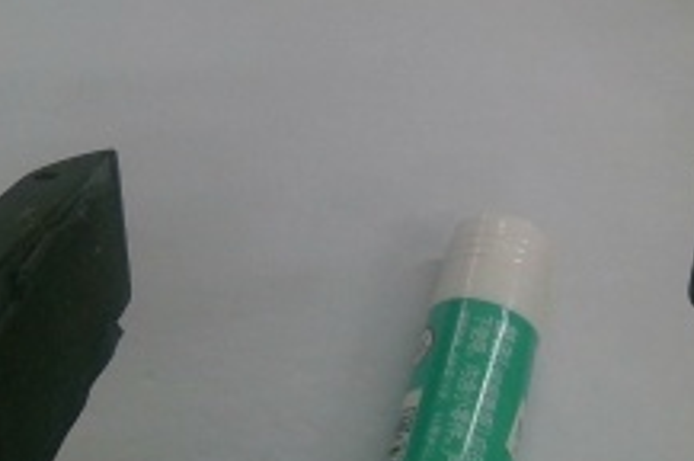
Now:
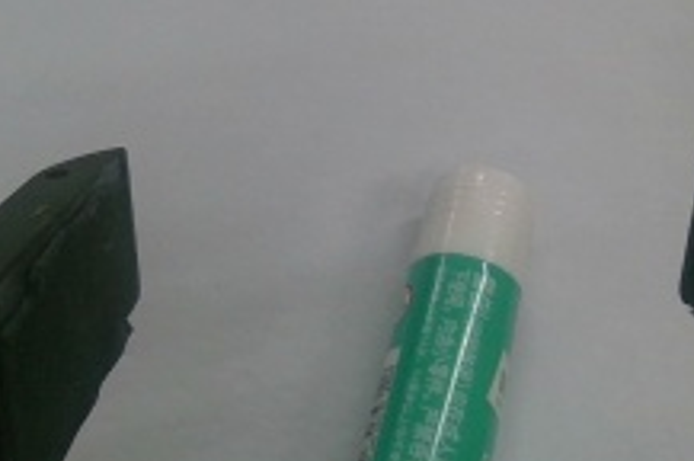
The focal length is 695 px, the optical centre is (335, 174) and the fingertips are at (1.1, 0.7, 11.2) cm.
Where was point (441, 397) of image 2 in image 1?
[461, 441]
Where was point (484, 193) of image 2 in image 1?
[506, 241]
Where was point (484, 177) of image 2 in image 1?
[506, 225]
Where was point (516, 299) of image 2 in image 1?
[534, 346]
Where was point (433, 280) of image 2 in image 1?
[455, 324]
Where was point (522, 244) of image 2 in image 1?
[541, 292]
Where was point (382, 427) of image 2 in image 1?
out of view
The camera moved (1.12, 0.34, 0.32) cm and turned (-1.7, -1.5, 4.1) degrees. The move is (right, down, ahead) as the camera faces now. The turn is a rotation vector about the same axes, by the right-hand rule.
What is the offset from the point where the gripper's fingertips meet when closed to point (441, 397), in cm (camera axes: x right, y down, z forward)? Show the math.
Match in image 1: (461, 441)
Lens distortion: small
Corrected for the turn = (461, 441) rotated by (1.7, 1.5, -4.1) degrees = (496, 409)
Shift in x = 496 - 441 = 55 px
Pixels from centre = 496 - 335 = 161 px
Depth = (focal length × move right - pixels from centre × move ahead) / shift = (695 × 1.12 - 161 × 0.32) / 55 = (778.4 - 51.52) / 55 = 726.88 / 55 = 13.2 cm
Right of the camera = (x - centre x) × depth / focal length = (441 - 335) × 13.2 / 695 = 2.0 cm
Down from the camera = (y - centre y) × depth / focal length = (397 - 174) × 13.2 / 695 = 4.2 cm
From the fingertips = (right, down, depth) - fingertips = (2.0, 4.2, 13.2) - (1.1, 0.7, 11.2) = (0.9, 3.5, 2.0) cm
If I closed now, would that point be between the fingertips? no
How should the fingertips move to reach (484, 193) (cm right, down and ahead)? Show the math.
Match in image 1: (506, 241)
Lens distortion: small
Corrected for the turn = (506, 241) rotated by (1.7, 1.5, -4.1) degrees = (529, 208)
Shift in x = 529 - 484 = 45 px
Pixels from centre = 529 - 335 = 194 px
Depth = (focal length × move right - pixels from centre × move ahead) / shift = (695 × 1.12 - 194 × 0.32) / 45 = (778.4 - 62.08) / 45 = 716.32 / 45 = 15.9 cm
Right of the camera = (x - centre x) × depth / focal length = (484 - 335) × 15.9 / 695 = 3.4 cm
Down from the camera = (y - centre y) × depth / focal length = (193 - 174) × 15.9 / 695 = 0.4 cm
From the fingertips = (right, down, depth) - fingertips = (3.4, 0.4, 15.9) - (1.1, 0.7, 11.2) = (2.3, -0.3, 4.7) cm
If I closed now, would that point be between the fingertips? no
